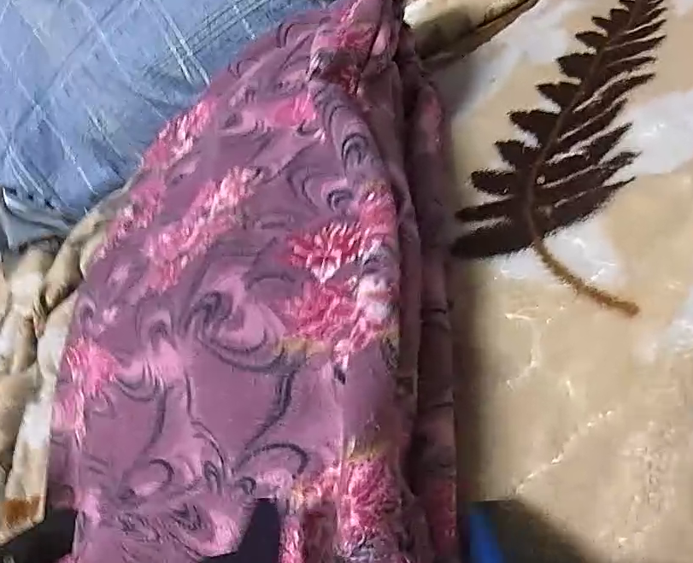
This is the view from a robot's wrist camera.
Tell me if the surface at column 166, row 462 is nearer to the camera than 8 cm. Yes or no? no
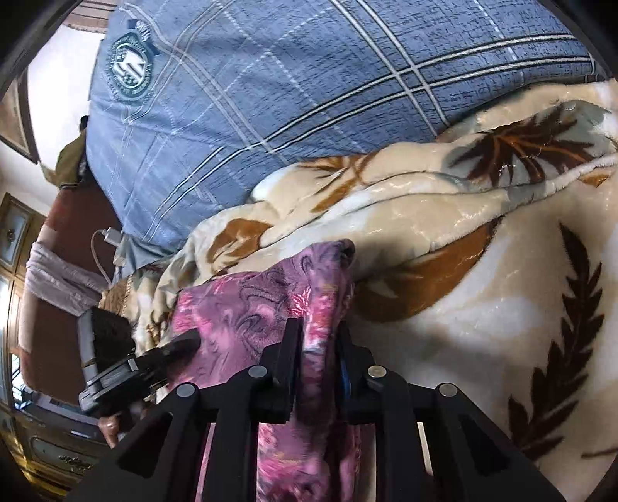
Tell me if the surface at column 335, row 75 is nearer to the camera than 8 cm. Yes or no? no
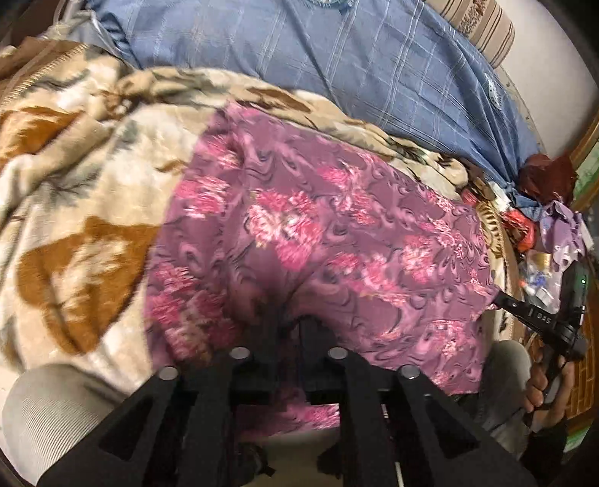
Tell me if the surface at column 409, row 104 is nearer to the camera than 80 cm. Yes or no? yes
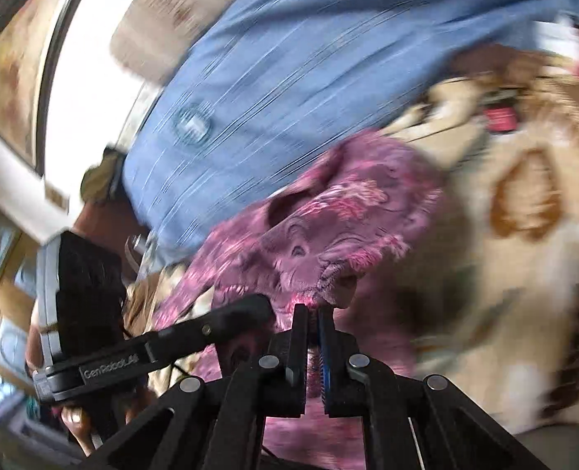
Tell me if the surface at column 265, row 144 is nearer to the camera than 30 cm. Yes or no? no
